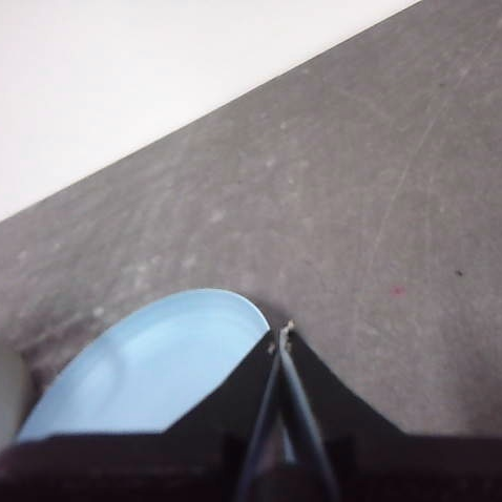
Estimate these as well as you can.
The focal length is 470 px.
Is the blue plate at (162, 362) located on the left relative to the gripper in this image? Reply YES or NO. YES
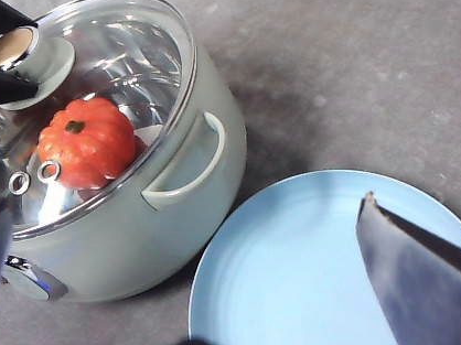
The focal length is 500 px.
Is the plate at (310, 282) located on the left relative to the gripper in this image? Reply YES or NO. NO
